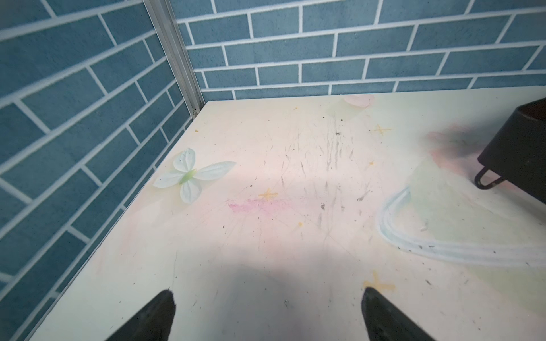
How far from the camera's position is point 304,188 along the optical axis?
0.777ft

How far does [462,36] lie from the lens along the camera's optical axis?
31.4cm

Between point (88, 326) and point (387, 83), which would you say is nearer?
point (88, 326)

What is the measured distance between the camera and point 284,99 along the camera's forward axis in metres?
0.395

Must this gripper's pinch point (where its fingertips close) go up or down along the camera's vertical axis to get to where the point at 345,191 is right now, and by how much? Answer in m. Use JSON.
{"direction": "up", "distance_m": 0.045}

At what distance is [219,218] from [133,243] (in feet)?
0.336

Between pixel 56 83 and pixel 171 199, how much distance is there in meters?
0.179

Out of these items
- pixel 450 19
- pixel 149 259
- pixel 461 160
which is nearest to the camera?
pixel 149 259

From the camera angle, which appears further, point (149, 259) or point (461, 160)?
point (461, 160)

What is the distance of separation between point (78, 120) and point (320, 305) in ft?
1.141

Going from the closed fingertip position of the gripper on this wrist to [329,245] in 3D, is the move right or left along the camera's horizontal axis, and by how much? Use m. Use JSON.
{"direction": "right", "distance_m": 0.063}

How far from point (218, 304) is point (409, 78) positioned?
475 millimetres

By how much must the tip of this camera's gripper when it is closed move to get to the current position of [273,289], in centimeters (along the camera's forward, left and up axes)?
(7.4, -0.8, -3.3)

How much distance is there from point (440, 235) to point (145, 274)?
0.948ft

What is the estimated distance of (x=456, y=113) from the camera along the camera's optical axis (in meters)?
0.291

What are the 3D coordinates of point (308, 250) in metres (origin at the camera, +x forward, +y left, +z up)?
(0.186, -0.041, -0.059)

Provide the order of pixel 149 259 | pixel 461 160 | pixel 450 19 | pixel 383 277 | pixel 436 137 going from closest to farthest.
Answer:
pixel 383 277
pixel 149 259
pixel 461 160
pixel 436 137
pixel 450 19

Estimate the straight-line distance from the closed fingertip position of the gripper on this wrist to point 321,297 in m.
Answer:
0.088

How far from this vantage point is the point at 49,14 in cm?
21.7

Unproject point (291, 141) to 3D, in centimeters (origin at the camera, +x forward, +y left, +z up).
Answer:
(30.4, -4.1, 6.6)

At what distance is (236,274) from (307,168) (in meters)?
0.152

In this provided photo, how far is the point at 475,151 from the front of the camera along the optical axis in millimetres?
239

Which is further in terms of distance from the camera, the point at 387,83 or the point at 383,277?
the point at 387,83

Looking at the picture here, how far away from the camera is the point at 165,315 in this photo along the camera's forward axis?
0.084 m

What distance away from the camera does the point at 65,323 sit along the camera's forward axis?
17.5cm

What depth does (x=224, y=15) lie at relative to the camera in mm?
357

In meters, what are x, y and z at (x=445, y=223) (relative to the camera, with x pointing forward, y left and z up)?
(0.185, -0.175, -0.033)
